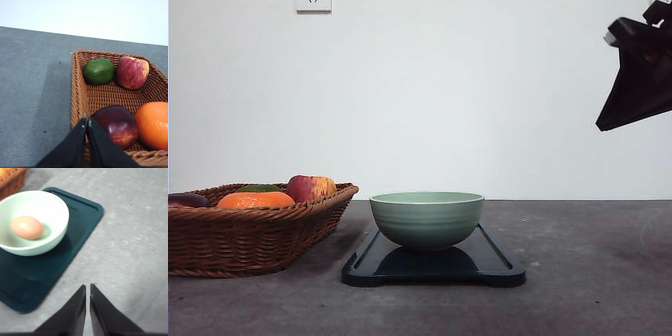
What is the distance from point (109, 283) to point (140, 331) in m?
0.201

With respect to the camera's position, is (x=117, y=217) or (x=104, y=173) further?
(x=104, y=173)

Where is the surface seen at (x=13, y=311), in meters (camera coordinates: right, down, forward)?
(-0.107, 0.090, 0.244)

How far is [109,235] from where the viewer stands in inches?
12.62

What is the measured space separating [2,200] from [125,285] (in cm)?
31.8

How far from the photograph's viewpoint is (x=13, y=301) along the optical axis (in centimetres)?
24.6

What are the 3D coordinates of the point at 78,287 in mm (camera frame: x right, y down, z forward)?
(-9, 59, 264)

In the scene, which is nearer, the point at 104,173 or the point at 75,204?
the point at 75,204

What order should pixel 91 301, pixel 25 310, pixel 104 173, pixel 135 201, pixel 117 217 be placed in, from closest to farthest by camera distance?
1. pixel 91 301
2. pixel 25 310
3. pixel 117 217
4. pixel 135 201
5. pixel 104 173

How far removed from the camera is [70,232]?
0.321m

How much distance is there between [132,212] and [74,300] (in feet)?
1.011

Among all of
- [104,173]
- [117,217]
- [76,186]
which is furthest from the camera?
[104,173]

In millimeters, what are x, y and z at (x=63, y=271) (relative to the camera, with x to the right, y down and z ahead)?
(-35, 34, 278)

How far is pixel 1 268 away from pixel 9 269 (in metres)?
0.014

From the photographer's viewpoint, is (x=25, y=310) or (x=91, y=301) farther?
(x=25, y=310)

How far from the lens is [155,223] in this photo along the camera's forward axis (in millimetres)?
338

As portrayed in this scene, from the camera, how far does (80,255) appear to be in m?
0.296

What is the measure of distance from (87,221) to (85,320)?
7.69 inches

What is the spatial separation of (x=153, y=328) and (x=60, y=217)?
0.235m

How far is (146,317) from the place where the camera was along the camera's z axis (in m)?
0.239

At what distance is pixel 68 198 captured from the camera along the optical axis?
37.6cm

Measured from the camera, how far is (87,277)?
0.896 feet

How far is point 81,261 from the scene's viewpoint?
0.290 meters
